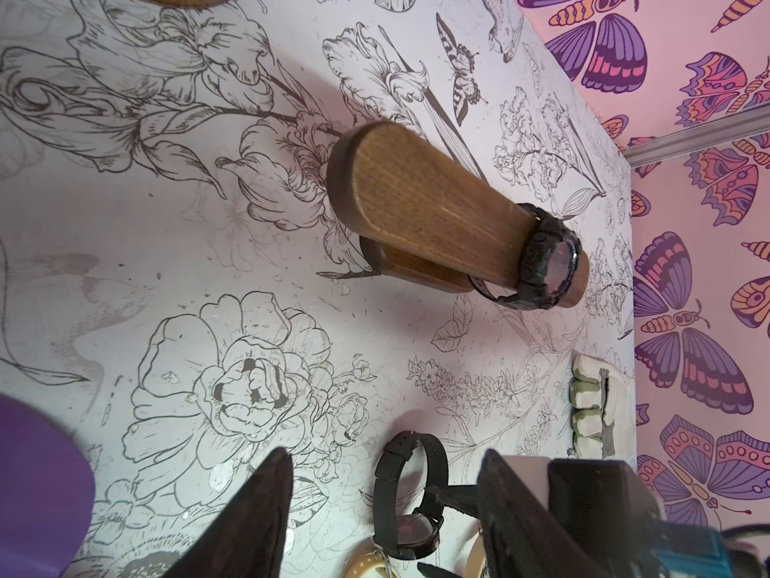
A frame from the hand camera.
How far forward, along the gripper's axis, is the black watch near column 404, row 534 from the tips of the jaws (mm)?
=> Roughly 60 millimetres.
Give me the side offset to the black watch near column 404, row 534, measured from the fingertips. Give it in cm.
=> Estimate: 1.1 centimetres to the right.
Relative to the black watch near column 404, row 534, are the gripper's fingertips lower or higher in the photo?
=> In the photo, the gripper's fingertips appear higher than the black watch near column 404, row 534.
